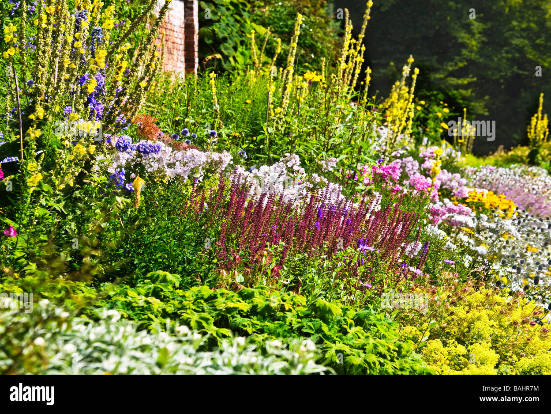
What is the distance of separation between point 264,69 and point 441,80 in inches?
654

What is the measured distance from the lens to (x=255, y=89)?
7.68 metres

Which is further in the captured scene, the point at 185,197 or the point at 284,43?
the point at 284,43

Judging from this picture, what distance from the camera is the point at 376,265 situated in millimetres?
4068

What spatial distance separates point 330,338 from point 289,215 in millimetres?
1809

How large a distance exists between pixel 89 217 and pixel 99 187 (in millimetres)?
620

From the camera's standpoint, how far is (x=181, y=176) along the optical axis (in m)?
4.11

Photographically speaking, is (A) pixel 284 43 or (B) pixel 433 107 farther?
(B) pixel 433 107

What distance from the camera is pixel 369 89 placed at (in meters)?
22.5

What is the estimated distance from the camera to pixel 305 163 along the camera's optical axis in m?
6.34

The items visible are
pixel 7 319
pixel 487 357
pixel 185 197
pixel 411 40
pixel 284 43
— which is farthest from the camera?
pixel 411 40

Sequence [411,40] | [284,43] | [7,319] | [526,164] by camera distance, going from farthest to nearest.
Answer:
[411,40], [526,164], [284,43], [7,319]

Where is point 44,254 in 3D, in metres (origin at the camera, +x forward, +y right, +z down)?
(2.98, -1.42, 0.29)

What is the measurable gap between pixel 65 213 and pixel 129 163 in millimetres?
752

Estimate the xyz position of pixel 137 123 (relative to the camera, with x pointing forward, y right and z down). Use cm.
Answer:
(538, -152, -92)

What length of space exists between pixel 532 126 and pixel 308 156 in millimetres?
11407

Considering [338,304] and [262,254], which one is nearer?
[338,304]

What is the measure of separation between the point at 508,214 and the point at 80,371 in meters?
6.55

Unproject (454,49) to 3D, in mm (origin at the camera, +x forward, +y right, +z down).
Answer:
(23942, 8809, -7724)

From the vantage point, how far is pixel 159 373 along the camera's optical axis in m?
1.85

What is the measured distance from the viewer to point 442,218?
253 inches

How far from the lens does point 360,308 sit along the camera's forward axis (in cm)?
386

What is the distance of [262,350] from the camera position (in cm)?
252
